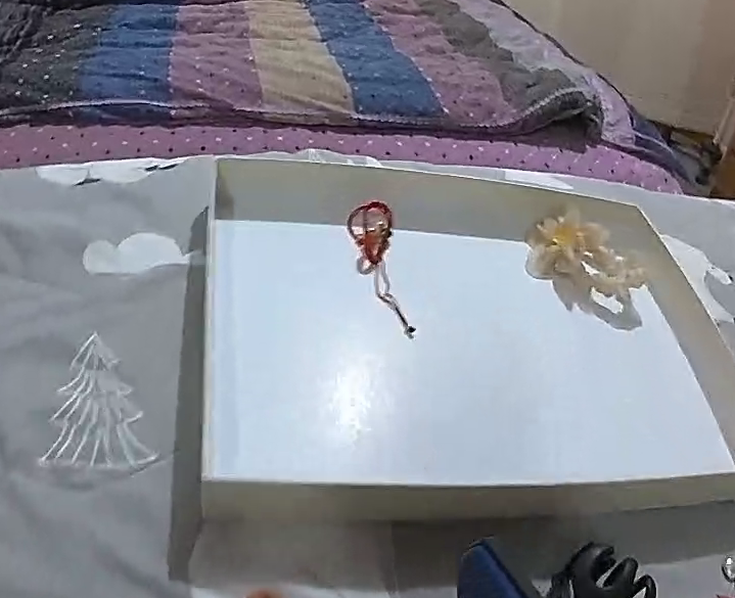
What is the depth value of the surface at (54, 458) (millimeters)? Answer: 251 millimeters
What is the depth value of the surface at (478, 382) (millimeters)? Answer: 342 millimeters
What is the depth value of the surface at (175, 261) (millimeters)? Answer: 363 millimeters
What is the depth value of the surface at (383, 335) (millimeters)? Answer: 352 millimeters
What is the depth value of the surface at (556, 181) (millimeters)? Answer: 540 millimeters
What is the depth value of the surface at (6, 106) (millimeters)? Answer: 961 millimeters
